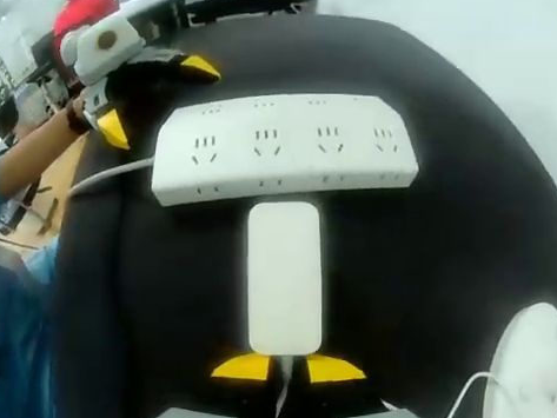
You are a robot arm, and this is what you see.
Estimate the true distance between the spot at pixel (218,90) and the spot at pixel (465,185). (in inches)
Approx. 11.4 in

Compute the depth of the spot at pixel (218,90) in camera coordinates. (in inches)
Approx. 10.8 in

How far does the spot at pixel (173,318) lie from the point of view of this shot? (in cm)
Approx. 13.8 cm

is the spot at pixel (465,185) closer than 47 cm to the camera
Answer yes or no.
Yes

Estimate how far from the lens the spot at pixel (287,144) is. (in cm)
Approx. 17.4 cm

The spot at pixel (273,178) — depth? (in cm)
Approx. 17.0 cm

